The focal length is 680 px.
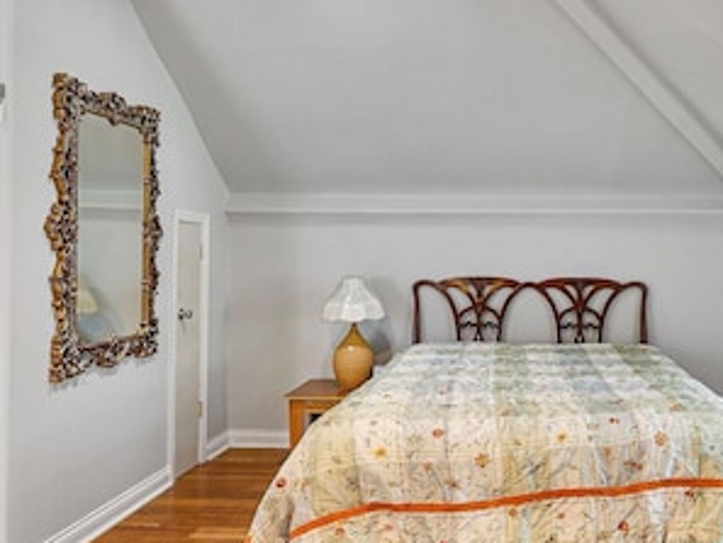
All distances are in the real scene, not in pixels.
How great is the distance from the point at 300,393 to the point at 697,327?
2.43 m

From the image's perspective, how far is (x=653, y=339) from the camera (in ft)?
13.1

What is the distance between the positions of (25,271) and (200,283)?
149 cm

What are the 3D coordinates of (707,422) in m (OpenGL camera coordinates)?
(1.16, -0.51, -2.09)

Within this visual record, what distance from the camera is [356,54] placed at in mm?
3531

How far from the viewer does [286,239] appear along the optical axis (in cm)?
454

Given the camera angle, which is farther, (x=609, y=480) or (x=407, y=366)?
(x=407, y=366)

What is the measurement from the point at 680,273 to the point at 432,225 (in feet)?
5.27

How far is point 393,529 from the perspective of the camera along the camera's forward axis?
88.9 inches

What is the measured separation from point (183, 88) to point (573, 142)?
85.1 inches

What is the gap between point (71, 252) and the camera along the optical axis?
3.03 metres

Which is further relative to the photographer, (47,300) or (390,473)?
(47,300)

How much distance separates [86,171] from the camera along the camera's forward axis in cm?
312

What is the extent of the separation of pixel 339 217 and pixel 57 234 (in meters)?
1.83

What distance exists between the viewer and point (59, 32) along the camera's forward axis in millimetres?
2970

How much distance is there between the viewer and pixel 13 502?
276cm

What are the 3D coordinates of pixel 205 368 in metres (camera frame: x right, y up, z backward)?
(-0.87, -0.57, -4.31)

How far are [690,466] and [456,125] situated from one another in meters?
2.35

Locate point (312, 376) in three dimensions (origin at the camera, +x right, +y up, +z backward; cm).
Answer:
(-27, -67, -450)

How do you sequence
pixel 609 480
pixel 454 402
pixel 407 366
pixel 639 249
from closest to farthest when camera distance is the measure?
pixel 609 480, pixel 454 402, pixel 407 366, pixel 639 249

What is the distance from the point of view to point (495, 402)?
249 centimetres

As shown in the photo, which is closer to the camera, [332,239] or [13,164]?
[13,164]

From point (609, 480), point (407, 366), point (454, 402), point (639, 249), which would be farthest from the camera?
point (639, 249)
